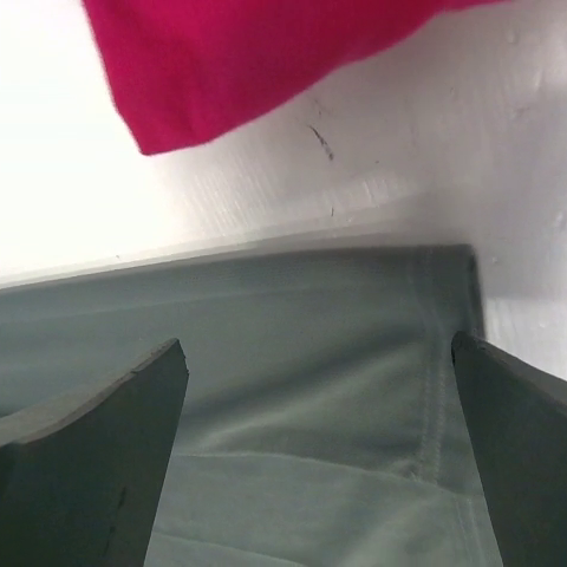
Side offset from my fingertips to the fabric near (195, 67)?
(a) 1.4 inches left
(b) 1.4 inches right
(a)
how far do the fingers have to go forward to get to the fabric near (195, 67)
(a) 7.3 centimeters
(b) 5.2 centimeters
(b)
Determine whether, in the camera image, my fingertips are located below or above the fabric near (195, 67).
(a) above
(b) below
(b)
